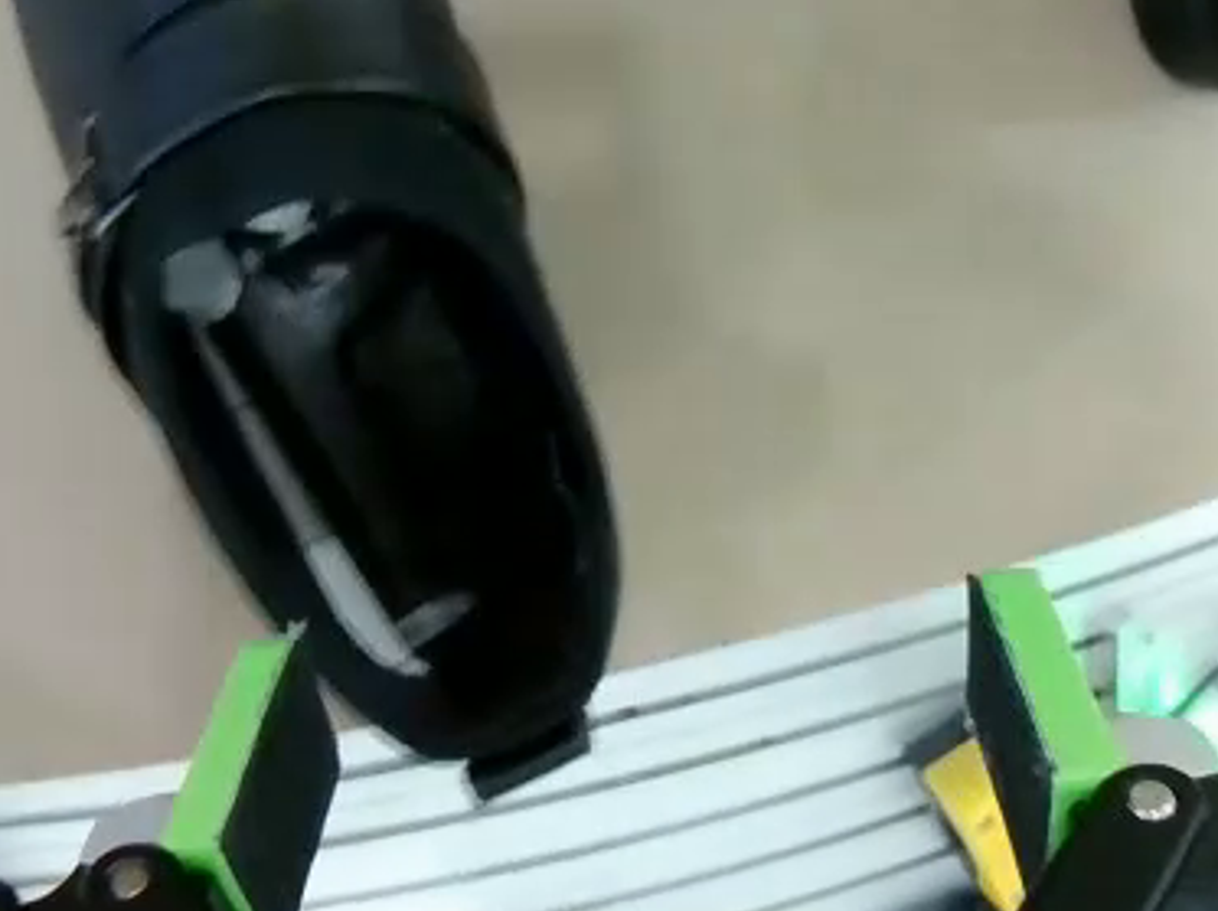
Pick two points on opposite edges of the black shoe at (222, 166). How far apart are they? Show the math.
Actual span ≈ 7.2 cm
Endpoints: (70, 218), (482, 80)
Span in pixels = √((482 − 70)² + (218 − 80)²) = 434 px
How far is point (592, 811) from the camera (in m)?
0.456
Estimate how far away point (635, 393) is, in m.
0.287
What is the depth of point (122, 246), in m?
0.169
